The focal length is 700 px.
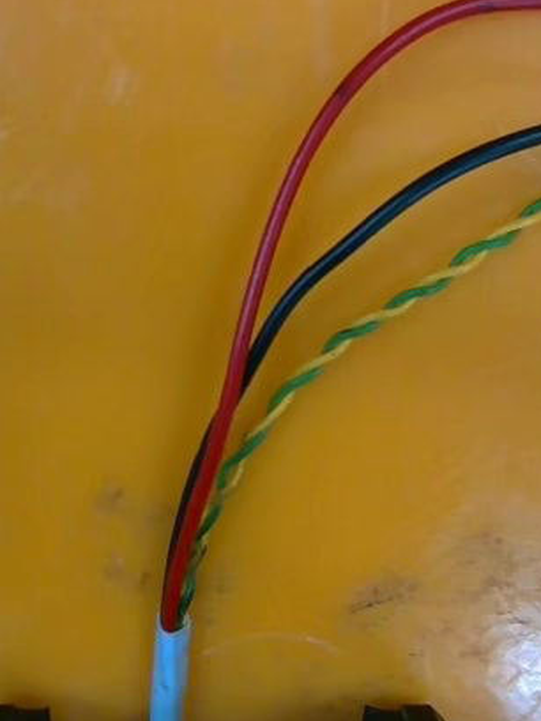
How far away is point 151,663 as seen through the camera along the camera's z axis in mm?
94

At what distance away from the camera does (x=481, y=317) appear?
0.084 metres

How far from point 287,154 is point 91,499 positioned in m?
0.049

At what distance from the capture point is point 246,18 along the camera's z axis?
0.246 ft

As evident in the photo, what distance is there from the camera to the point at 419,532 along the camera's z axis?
91 millimetres

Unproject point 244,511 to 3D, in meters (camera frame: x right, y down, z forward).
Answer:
(-0.003, 0.019, 0.089)

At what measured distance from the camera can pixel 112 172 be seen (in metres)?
0.078

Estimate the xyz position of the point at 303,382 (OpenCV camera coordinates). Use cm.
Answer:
(0.4, 0.3, 8.5)

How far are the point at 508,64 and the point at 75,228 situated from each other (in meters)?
0.050

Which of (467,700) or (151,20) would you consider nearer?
(151,20)

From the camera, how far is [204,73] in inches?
2.99

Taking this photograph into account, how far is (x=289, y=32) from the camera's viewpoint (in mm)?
75

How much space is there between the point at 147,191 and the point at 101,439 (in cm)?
3.1

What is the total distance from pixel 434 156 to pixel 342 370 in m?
0.026

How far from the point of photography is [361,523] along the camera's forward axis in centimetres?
9.0

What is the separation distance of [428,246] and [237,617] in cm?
5.4

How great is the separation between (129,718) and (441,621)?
0.046m

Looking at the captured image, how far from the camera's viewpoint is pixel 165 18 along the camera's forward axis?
2.93 inches

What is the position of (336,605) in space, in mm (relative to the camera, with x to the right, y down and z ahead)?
(9, 33, 93)
